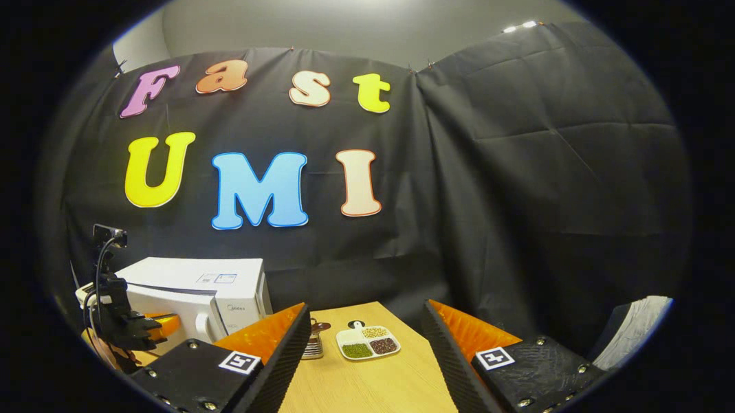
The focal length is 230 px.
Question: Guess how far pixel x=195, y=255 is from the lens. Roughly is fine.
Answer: 57 centimetres.

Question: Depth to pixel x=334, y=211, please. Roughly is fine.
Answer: 81 centimetres.

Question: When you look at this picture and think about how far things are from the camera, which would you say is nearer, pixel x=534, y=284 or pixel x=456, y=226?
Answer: Pixel x=534, y=284.

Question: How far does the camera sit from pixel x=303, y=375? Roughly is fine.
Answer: 33 centimetres.

